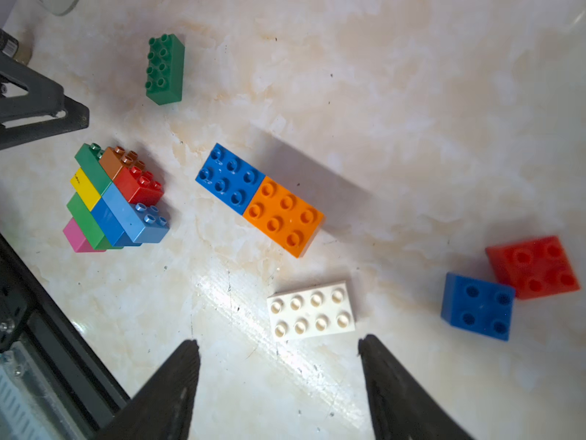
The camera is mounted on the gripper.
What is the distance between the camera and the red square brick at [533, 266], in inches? 6.3 in
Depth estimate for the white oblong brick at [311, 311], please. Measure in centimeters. 19.3 cm
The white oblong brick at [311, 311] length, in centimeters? 6.5 cm
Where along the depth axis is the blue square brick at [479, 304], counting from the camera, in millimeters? 163 mm
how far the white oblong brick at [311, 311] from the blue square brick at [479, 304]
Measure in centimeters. 11.3 cm
